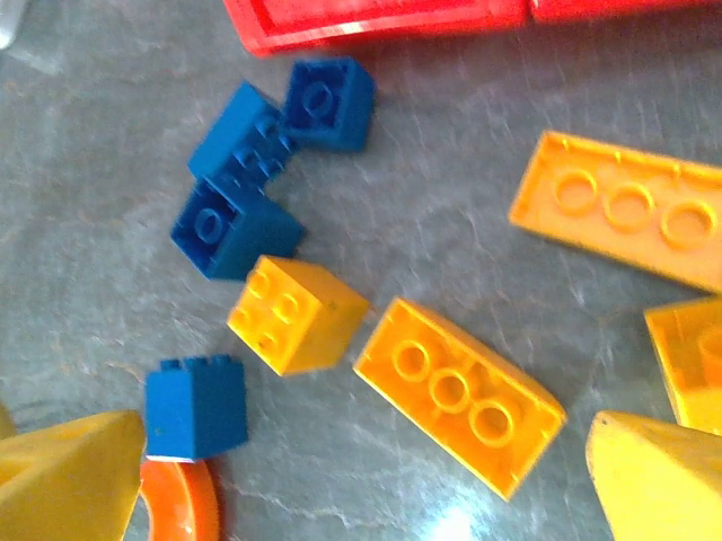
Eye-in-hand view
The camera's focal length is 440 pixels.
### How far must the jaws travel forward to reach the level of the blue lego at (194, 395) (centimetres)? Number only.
7.6

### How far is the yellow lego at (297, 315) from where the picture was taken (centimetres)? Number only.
15.3

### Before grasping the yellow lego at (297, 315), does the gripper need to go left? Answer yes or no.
yes

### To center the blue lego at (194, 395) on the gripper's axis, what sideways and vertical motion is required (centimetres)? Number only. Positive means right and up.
(-7.4, -5.9)

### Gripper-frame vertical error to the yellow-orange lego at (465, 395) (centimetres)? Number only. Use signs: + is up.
-3.0

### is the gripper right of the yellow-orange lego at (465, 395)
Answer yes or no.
no

